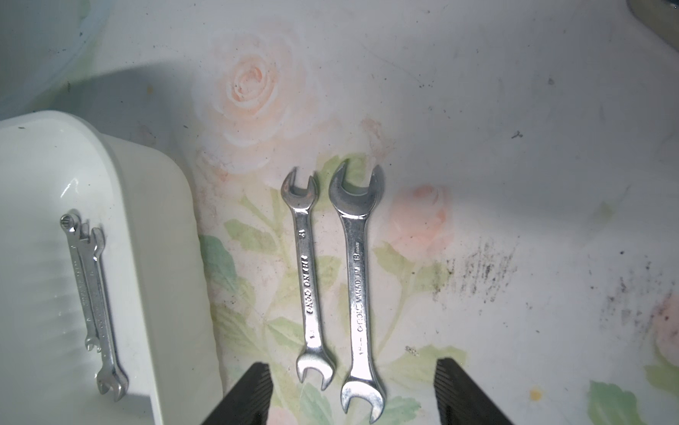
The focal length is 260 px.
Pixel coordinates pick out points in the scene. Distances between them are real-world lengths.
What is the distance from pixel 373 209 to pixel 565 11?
0.498 ft

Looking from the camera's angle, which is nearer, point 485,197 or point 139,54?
point 485,197

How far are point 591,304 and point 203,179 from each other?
0.278 m

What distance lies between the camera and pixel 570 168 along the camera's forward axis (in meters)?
0.150

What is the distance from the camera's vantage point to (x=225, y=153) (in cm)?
20.3

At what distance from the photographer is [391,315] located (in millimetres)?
180

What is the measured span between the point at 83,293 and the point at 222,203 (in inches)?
6.68

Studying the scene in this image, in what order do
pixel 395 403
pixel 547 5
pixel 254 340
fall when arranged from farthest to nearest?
pixel 254 340 → pixel 395 403 → pixel 547 5

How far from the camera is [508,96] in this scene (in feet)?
0.514

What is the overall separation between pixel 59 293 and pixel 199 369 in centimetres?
16.5

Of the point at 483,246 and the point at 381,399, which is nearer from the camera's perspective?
the point at 483,246

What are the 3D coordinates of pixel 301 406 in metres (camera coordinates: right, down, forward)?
(-0.030, 0.144, 0.201)

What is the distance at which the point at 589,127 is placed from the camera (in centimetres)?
14.8

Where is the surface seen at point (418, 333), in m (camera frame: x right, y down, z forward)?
(0.055, 0.079, 0.177)

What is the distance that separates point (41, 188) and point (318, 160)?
240 millimetres

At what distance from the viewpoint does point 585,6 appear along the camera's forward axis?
14.6cm

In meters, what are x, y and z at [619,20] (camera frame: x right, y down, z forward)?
(0.155, -0.099, 0.142)

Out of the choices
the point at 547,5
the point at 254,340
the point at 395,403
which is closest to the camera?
the point at 547,5

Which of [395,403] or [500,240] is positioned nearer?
[500,240]

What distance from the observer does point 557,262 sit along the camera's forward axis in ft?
0.506

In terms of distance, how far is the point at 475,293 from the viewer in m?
0.167

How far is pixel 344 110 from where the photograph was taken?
7.09 inches

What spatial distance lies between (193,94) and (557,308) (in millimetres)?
291
